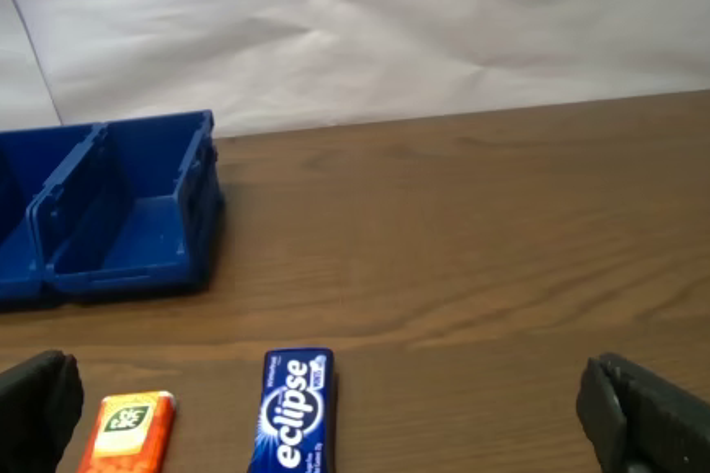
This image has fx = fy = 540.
What lateral and vertical jog brings the TCP onto the line toward the blue mint box located at x=297, y=402, in cm? Number only. Count left and down as positive.
+2.2, +14.7
Still short of the blue mint box located at x=297, y=402 after the jaws advance 7 cm straight ahead?
yep
